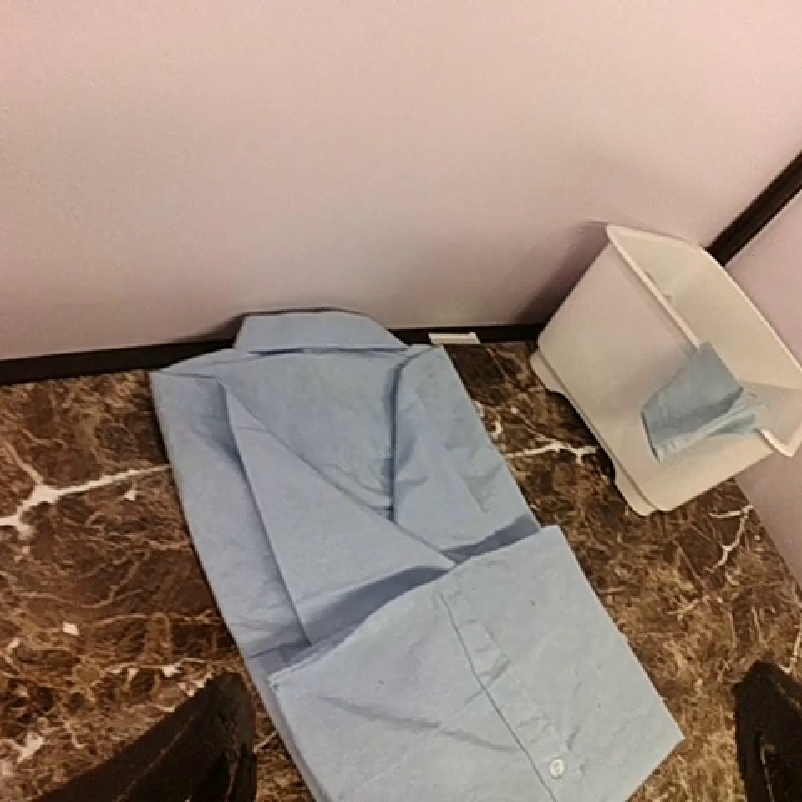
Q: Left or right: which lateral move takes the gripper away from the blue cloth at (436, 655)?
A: right
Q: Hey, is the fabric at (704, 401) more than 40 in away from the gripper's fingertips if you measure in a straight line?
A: no
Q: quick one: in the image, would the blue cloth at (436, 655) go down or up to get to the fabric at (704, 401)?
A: up
